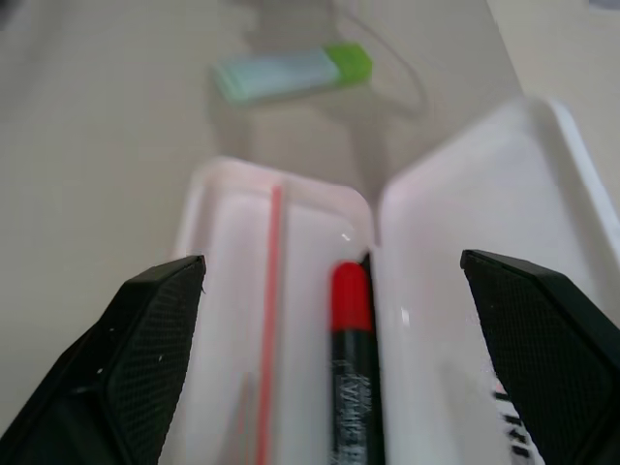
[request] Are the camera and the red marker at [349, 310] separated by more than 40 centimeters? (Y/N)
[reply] N
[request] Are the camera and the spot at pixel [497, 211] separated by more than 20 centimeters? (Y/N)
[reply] N
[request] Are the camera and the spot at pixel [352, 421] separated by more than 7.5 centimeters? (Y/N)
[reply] Y
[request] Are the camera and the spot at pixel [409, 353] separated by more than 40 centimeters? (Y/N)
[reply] N
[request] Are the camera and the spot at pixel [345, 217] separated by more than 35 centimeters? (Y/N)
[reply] N
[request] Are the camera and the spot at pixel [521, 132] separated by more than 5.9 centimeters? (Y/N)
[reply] Y
